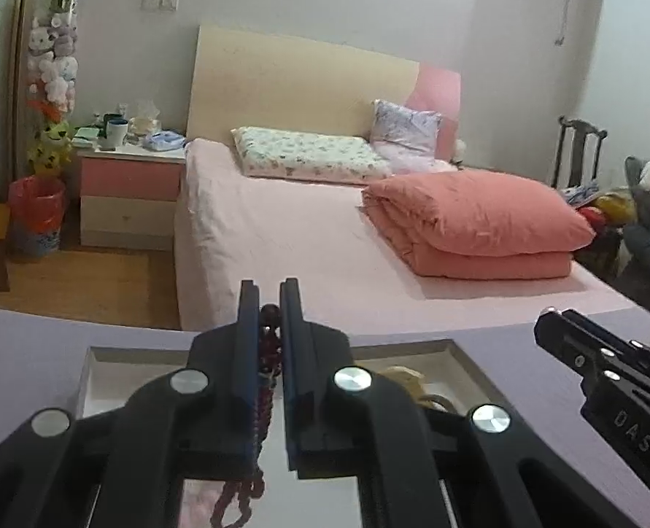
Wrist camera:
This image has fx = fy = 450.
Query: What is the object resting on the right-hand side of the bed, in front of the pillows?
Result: It is a folded pink quilt.
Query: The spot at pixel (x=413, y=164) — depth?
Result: It's 2.09 metres away.
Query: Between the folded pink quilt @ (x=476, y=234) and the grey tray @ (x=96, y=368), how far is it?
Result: They're about 1.12 metres apart.
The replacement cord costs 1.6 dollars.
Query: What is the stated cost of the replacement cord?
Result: The replacement cord costs 1.6 dollars.
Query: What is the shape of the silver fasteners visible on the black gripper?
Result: Round
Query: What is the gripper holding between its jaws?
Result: A string of dark red beads
